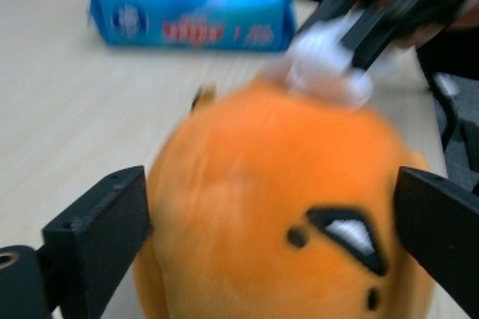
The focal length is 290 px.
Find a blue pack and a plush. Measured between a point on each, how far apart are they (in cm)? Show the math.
Blue pack: at (238, 24), depth ≈ 29.2 cm
Plush: at (315, 190), depth ≈ 8.9 cm
Difference in the image plane ≈ 14.9 cm
Depth difference = 29.2 - 8.9 = 20.3 cm
Straight-line distance = sqrt(difference in the image plane^2 + depth difference^2) = sqrt(14.9^2 + 20.3^2) = 25.2 cm
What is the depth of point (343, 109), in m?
0.113
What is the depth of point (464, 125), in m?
1.313
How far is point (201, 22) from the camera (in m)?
0.287
